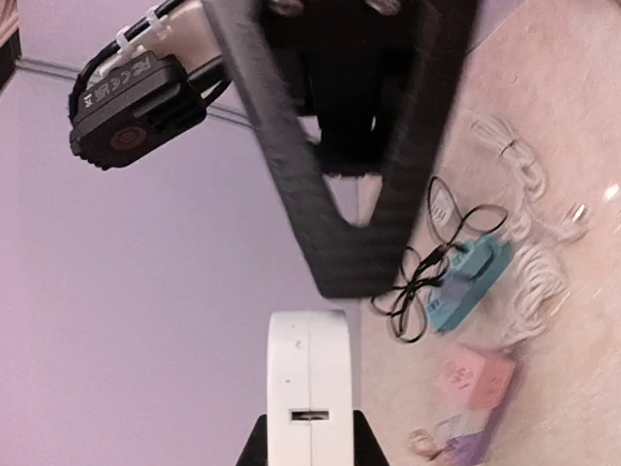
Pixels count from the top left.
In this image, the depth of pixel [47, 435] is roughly 18.2 inches.
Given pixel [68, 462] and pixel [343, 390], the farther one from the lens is pixel [68, 462].
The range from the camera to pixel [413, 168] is 2.8 inches.
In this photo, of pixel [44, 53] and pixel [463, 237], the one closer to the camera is pixel [463, 237].
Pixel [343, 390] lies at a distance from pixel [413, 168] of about 1.8 inches.
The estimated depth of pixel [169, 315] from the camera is 25.7 inches.
